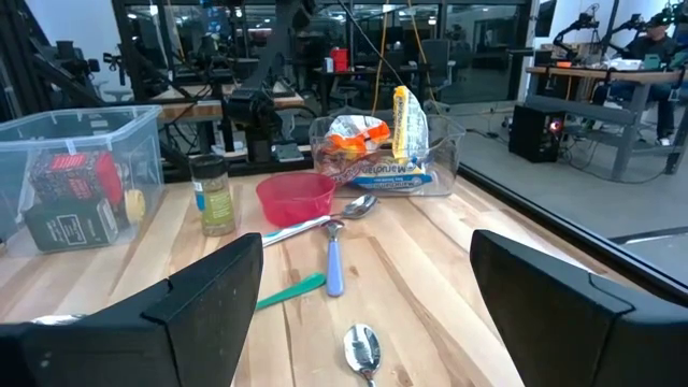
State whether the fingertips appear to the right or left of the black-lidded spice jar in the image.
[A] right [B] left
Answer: A
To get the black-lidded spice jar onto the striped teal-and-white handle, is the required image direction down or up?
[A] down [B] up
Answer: A
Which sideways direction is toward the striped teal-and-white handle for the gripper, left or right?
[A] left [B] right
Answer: A
